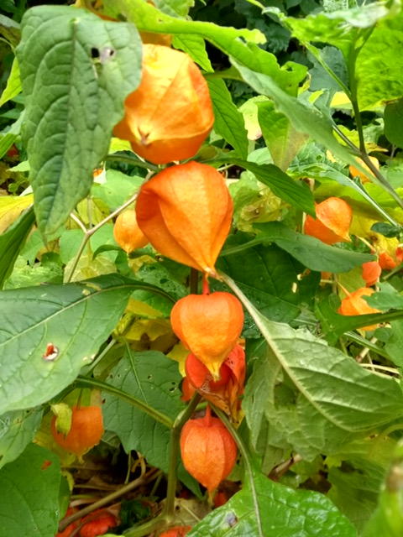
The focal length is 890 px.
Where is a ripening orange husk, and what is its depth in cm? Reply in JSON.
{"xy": [167, 107], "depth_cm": 37.2}
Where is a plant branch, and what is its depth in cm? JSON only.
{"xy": [109, 497], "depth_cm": 62.4}
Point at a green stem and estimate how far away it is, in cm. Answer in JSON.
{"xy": [175, 454], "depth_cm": 52.0}
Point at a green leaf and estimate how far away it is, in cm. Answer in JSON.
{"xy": [72, 100], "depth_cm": 36.7}
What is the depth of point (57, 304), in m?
0.457
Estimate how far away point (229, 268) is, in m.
0.530
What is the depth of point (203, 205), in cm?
39.2
